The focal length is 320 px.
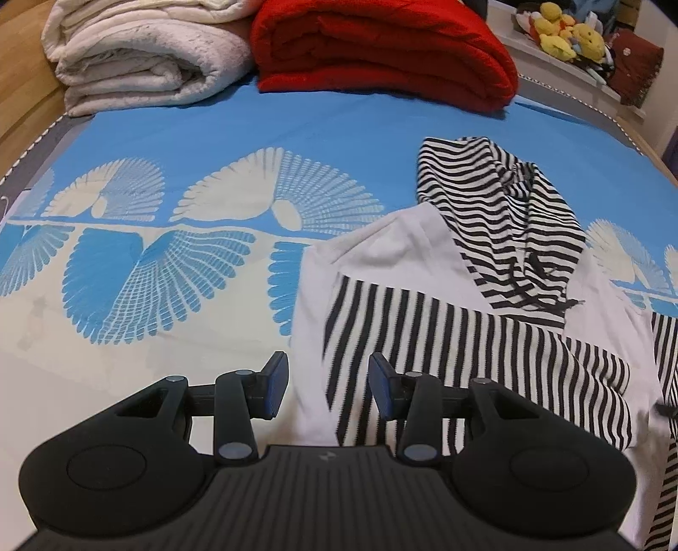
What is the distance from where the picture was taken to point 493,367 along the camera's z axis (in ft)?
0.864

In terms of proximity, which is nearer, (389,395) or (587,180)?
(389,395)

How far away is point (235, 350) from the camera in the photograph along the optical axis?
270 millimetres

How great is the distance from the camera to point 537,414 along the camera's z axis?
6.6cm

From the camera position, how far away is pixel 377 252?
32.0cm

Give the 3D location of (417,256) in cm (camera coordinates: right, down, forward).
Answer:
(9.0, -2.7, 32.2)

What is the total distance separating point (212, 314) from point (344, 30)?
0.528 m

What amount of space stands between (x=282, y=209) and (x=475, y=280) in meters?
0.238

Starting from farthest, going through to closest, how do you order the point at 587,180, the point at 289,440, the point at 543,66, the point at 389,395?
the point at 543,66 > the point at 587,180 > the point at 289,440 > the point at 389,395

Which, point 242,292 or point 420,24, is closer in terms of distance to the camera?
point 242,292

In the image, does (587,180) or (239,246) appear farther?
(587,180)

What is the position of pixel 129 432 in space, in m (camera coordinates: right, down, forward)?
(-0.048, 0.036, 0.056)

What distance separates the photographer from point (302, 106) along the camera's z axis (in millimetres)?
528

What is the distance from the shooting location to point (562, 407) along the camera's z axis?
238 millimetres

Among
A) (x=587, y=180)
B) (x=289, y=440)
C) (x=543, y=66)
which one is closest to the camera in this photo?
(x=289, y=440)

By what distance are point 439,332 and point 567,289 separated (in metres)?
0.204

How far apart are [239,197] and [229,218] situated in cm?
3.7

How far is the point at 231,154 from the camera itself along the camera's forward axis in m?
0.434

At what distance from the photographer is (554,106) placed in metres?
0.692

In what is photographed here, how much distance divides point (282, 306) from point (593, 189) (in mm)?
660

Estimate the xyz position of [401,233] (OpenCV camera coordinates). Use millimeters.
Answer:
(73, -50, 322)

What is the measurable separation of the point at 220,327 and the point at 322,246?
13.3cm

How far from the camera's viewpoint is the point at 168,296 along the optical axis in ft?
0.964
